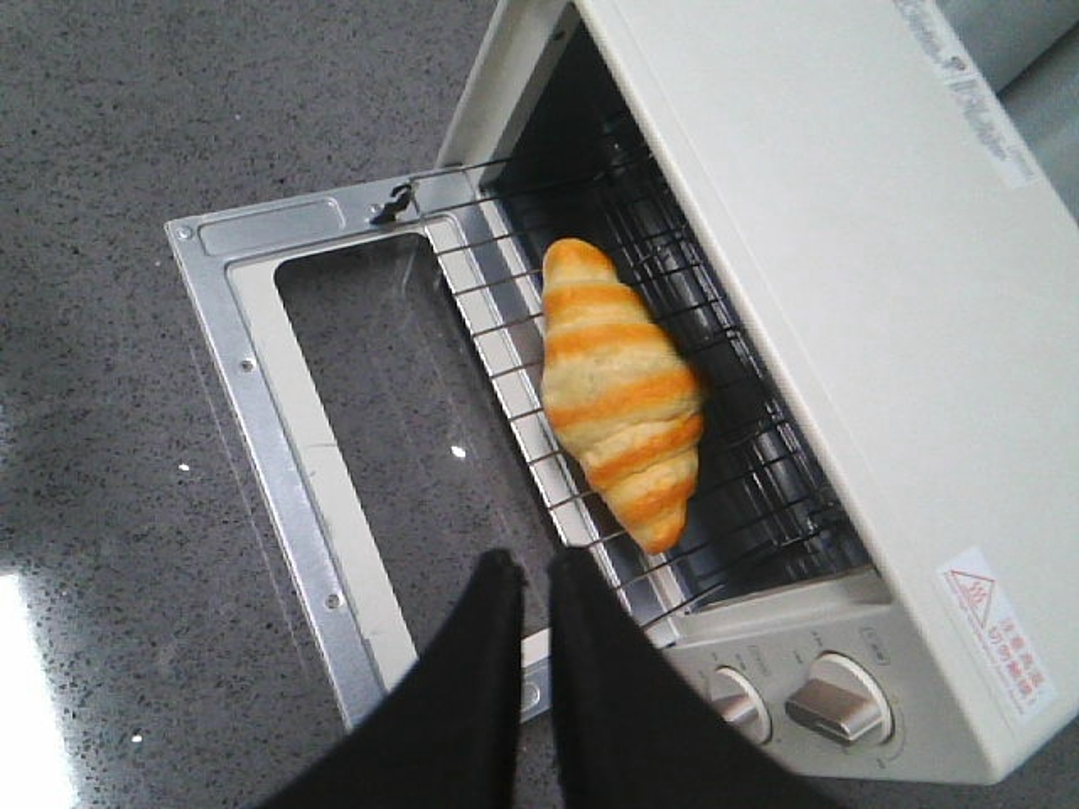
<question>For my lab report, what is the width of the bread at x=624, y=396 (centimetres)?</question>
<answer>6.5 centimetres</answer>
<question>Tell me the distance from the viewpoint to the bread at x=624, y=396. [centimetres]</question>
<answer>36.3 centimetres</answer>
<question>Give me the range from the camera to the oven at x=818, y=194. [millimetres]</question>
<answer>331 millimetres</answer>
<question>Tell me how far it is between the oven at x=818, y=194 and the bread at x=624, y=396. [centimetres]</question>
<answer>11.4 centimetres</answer>
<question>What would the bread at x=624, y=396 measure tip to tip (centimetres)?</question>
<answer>12.0 centimetres</answer>
